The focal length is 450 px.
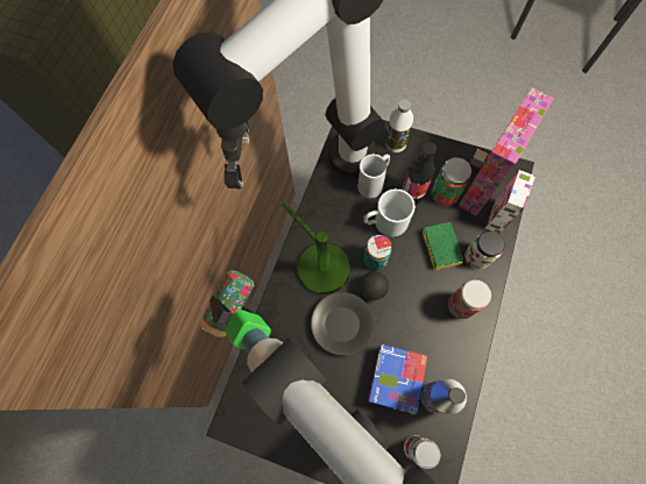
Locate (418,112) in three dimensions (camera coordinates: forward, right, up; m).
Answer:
(2.158, 0.453, 0.616)

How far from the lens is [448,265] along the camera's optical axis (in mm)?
1124

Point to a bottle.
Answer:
(444, 397)

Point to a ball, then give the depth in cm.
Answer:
[374, 285], 105.6 cm

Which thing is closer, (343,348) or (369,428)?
(369,428)

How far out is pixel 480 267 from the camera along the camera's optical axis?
1113 mm

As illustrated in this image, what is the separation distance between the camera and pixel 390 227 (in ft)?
3.660

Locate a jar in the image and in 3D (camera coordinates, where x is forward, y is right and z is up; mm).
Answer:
(451,182), at (1080, 305, 142)

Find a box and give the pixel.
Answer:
(397, 379)

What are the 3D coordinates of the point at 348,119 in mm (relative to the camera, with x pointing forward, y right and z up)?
(1027, 58, 278)

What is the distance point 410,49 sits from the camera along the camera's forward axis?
2287mm

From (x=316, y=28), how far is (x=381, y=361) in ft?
2.268

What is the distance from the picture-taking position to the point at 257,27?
2.208 feet

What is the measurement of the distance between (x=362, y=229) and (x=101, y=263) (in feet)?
2.084

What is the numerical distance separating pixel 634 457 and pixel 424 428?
115.5cm

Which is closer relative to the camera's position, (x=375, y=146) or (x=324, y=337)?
(x=324, y=337)

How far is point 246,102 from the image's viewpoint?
709 mm

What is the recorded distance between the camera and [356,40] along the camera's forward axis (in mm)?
790

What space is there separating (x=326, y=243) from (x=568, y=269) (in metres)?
1.380

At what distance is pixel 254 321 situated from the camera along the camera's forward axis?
2.587ft

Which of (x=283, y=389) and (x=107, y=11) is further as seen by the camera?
(x=107, y=11)
